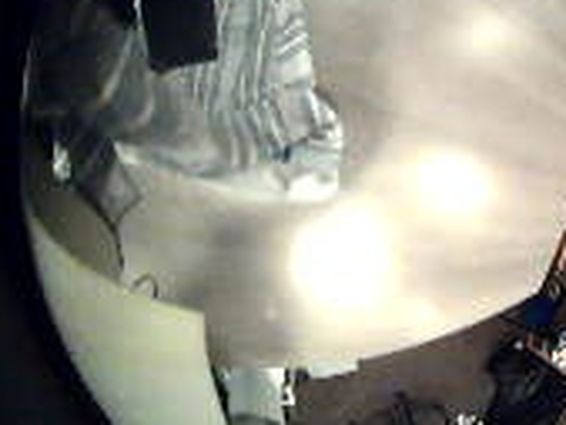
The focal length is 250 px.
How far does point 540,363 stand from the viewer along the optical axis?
1.239 m

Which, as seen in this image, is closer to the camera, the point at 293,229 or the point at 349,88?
the point at 349,88

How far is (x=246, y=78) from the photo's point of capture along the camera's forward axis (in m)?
0.244

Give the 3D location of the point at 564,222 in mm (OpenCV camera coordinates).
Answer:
(498, 62, 279)

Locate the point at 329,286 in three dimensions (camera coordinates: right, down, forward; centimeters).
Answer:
(5.0, 9.0, 33.1)

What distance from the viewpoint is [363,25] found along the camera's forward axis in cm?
22.0

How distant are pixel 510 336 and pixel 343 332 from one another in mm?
2067

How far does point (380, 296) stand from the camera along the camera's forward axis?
33.5 cm

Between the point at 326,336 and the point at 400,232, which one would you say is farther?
the point at 326,336

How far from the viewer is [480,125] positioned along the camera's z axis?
0.237m

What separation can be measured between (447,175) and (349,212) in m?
0.129

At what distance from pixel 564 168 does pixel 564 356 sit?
3.788ft

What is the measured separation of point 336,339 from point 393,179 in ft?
0.790

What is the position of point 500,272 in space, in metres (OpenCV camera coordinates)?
(0.329, 0.128, 0.320)

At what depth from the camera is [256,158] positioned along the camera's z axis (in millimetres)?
271

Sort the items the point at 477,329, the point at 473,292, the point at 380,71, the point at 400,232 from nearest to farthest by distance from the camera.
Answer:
the point at 380,71, the point at 400,232, the point at 473,292, the point at 477,329

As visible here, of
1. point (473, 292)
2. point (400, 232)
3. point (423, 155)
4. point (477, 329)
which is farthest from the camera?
point (477, 329)

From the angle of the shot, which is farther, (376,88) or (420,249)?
(420,249)

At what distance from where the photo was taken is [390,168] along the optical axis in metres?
0.271

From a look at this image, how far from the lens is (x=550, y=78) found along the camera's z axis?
0.188 m

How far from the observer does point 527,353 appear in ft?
4.399

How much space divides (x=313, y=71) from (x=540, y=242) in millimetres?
472

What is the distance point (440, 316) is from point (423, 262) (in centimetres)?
11.5
